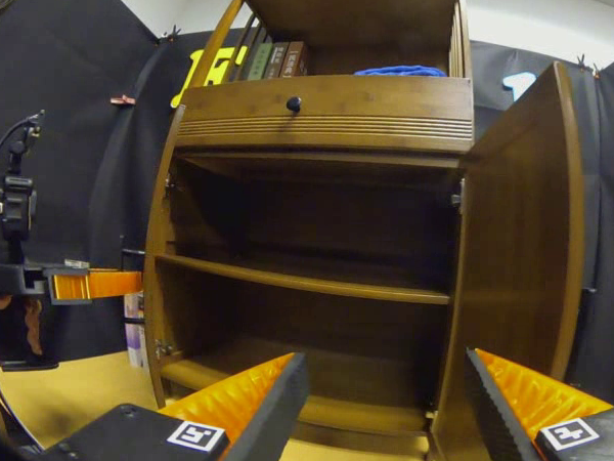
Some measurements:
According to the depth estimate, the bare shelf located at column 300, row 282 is 49.9 cm from the camera.
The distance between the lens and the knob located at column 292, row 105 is 49.6 cm.
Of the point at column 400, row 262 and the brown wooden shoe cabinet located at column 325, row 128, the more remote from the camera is the point at column 400, row 262.
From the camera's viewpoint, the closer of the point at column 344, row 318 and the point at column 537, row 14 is the point at column 344, row 318.
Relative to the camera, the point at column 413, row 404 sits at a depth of 56.6 cm.
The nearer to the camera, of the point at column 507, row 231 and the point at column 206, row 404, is the point at column 206, row 404.
